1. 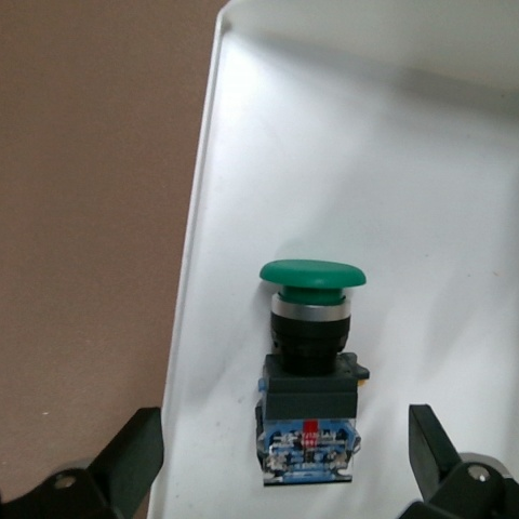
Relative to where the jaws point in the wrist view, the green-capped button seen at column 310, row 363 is 1 inch up.
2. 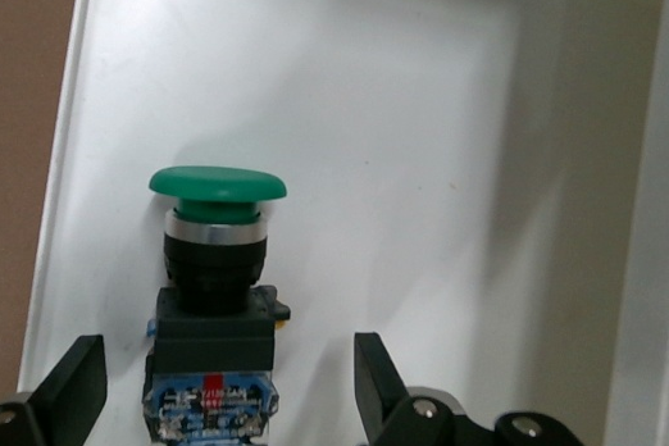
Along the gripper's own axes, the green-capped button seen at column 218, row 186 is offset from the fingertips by 0 inches left, 2 inches up and 1 inch back.
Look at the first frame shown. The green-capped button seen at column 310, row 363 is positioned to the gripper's right.
